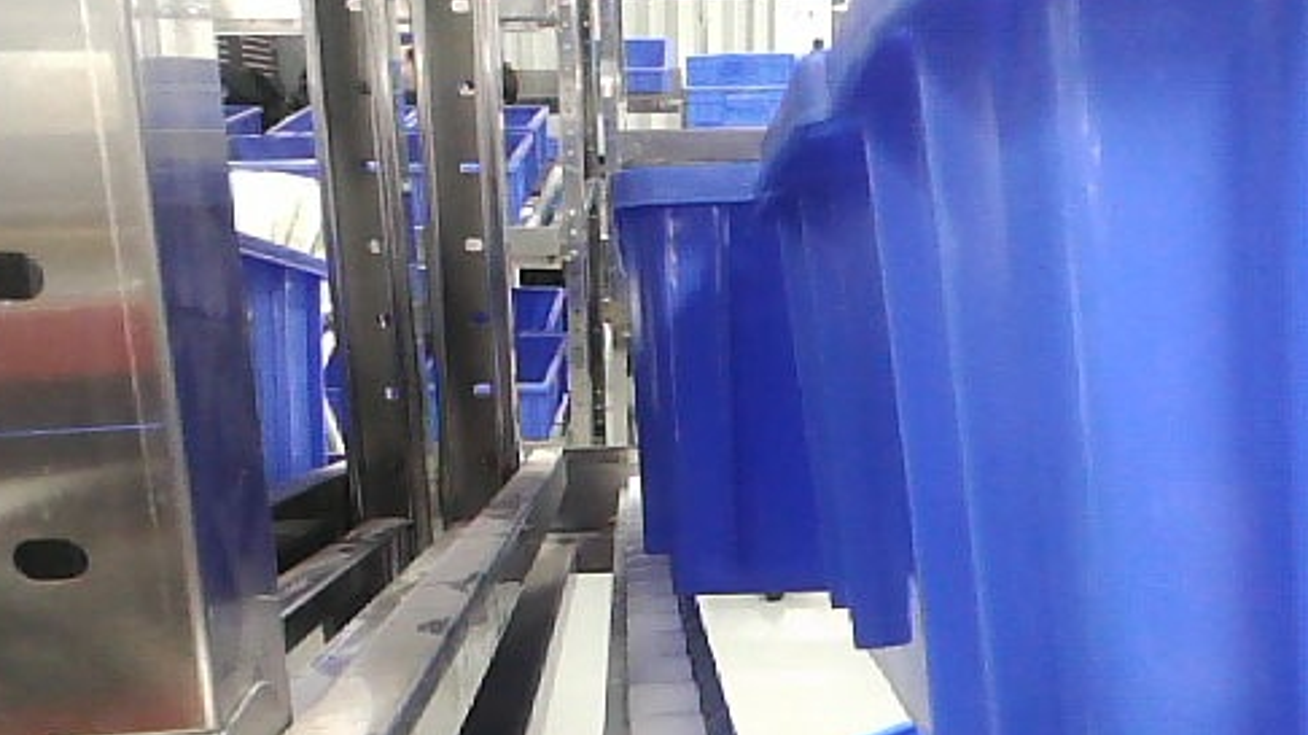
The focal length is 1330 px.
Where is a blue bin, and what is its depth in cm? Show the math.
Position in the image: (728, 480)
Opposite edges: (683, 169), (740, 590)
Span in the image = √((740 - 683)² + (590 - 169)²) = 425 px
Actual span ≈ 17.2 cm
Distance = focal length × actual span / span in the image = 1330 × 17.2 / 425 = 53.8 cm
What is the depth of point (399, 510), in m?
0.865
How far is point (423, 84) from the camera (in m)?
0.910
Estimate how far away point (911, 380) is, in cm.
25.4
